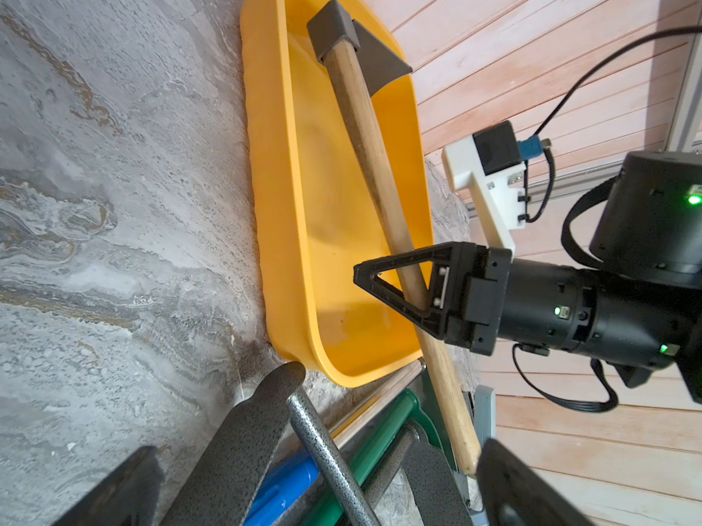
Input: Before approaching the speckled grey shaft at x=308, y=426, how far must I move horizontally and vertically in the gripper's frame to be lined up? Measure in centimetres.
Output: Move the gripper 0.7 cm left and 11.8 cm down.
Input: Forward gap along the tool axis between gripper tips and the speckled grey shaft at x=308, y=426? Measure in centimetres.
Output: Looks like 10.5 cm.
